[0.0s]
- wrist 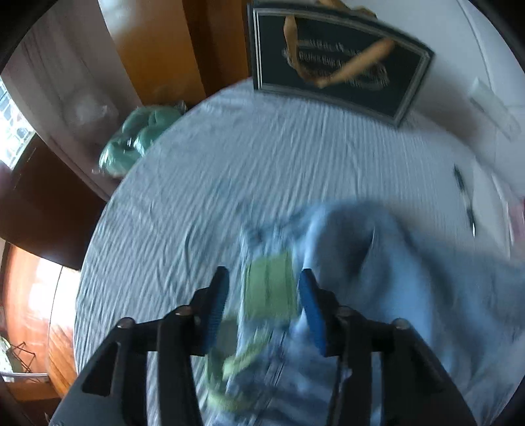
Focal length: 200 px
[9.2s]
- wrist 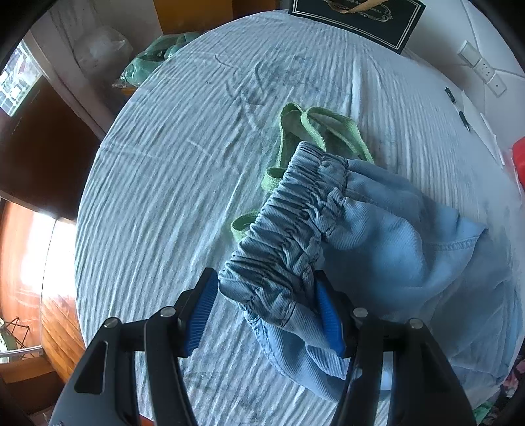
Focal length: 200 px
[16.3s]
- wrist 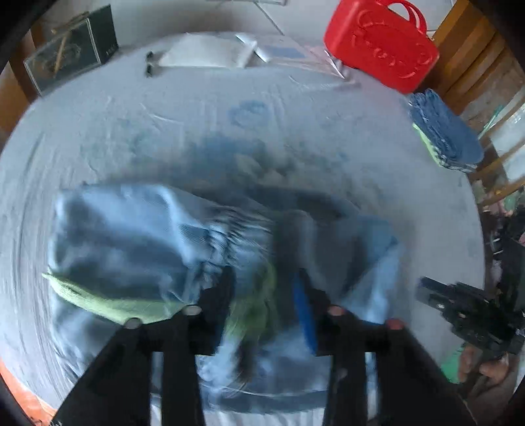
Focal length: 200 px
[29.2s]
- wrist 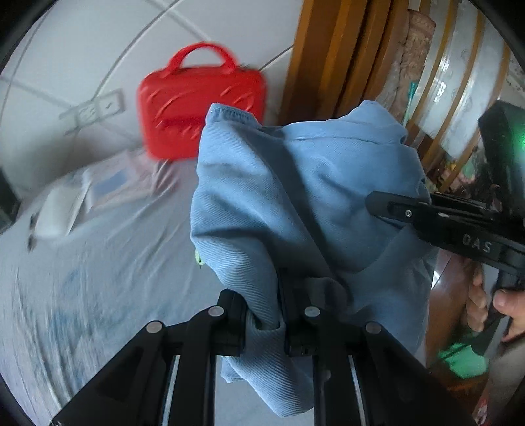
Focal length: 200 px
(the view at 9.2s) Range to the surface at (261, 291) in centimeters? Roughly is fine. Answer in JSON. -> {"estimate_cm": 10}
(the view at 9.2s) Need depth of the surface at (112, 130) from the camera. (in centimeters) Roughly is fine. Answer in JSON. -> {"estimate_cm": 20}
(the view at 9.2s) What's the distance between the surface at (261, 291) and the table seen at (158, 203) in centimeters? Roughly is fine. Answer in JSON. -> {"estimate_cm": 13}
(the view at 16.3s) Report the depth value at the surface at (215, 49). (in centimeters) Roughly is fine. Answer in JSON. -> {"estimate_cm": 31}
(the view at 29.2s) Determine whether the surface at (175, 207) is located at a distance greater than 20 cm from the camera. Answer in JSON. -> {"estimate": true}
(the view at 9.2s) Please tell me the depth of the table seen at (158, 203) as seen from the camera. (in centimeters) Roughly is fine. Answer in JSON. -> {"estimate_cm": 17}
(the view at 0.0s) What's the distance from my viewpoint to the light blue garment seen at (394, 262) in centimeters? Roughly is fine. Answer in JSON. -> {"estimate_cm": 18}
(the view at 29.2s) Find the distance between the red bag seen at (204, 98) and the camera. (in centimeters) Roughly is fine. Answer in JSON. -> {"estimate_cm": 41}
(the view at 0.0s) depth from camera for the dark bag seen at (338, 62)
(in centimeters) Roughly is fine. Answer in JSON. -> {"estimate_cm": 21}
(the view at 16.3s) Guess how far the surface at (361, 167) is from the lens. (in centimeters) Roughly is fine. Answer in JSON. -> {"estimate_cm": 32}
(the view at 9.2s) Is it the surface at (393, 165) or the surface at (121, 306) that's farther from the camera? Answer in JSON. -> {"estimate": "surface at (393, 165)"}
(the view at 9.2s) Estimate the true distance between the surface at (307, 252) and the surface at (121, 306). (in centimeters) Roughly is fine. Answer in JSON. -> {"estimate_cm": 18}
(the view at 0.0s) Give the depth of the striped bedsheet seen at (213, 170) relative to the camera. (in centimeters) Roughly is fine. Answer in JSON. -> {"estimate_cm": 25}
